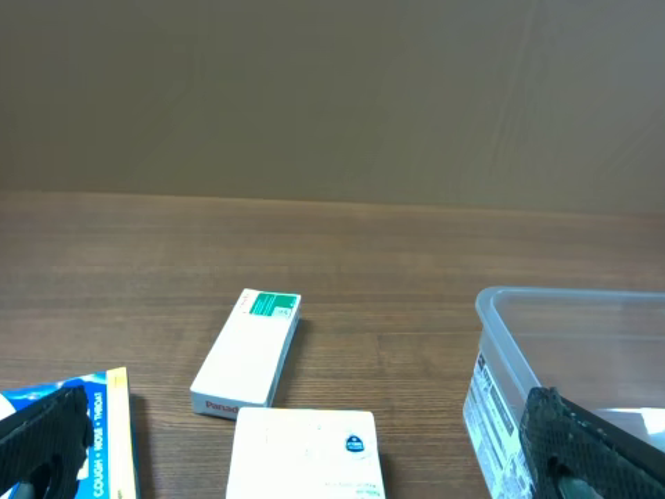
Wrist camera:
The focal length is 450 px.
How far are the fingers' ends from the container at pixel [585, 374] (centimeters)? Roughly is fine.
The container at pixel [585, 374] lies roughly 29 cm from the fingertips.
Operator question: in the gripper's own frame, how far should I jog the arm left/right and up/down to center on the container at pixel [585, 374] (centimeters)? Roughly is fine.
To line the gripper up with the container at pixel [585, 374] in its own frame, it should move 19 cm to the right and 14 cm down.
